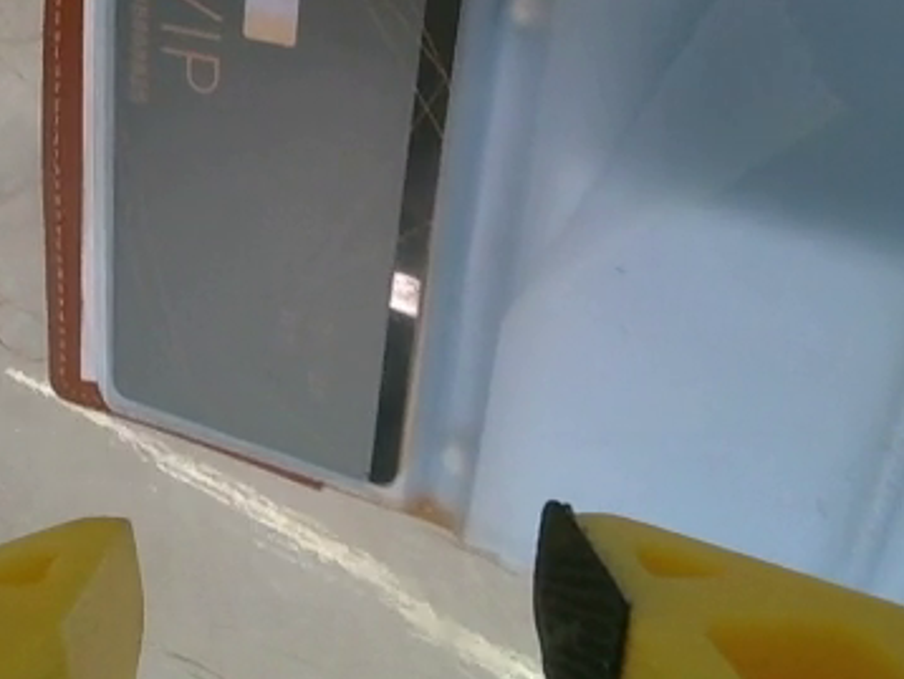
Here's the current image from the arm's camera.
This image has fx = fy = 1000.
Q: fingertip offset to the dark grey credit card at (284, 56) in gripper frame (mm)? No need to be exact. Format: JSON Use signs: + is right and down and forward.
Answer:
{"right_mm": -8, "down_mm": -26, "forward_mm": 70}
